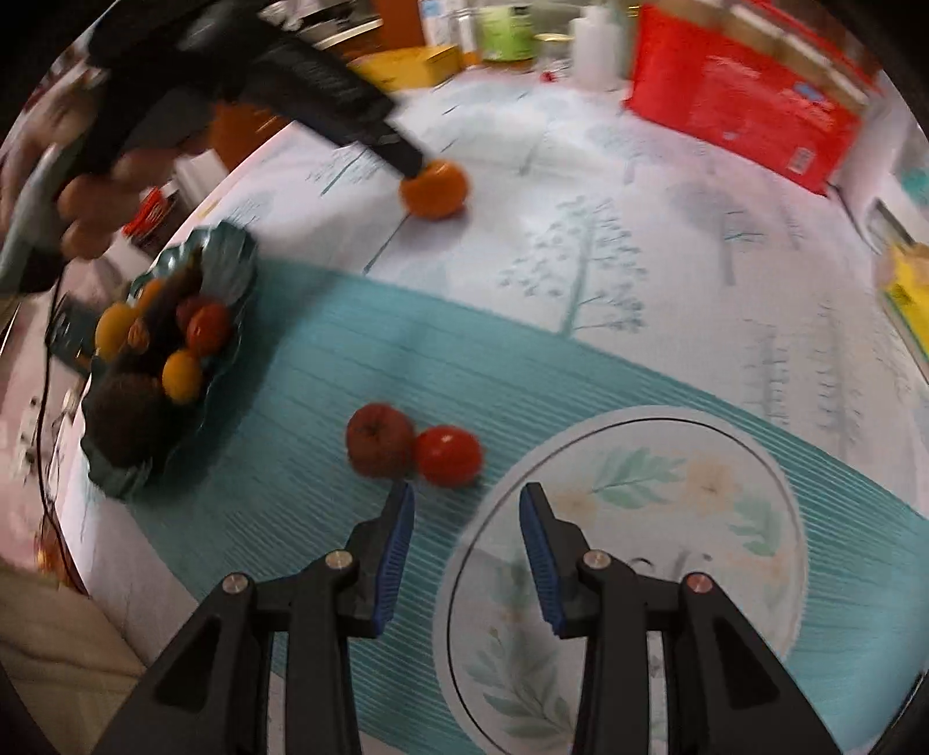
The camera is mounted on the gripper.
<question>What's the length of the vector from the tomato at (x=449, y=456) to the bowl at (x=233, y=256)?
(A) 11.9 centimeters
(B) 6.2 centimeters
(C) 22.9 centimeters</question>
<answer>(C)</answer>
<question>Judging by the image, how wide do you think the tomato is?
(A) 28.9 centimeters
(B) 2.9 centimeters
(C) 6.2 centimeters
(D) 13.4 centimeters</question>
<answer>(B)</answer>
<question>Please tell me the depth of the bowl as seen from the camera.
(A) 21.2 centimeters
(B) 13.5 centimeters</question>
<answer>(A)</answer>
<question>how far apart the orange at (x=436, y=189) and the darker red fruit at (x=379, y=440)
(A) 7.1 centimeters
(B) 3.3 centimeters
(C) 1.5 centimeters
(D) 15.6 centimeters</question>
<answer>(D)</answer>
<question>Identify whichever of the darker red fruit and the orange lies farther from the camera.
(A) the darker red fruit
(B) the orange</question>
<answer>(B)</answer>
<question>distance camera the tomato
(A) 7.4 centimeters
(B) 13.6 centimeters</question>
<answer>(B)</answer>
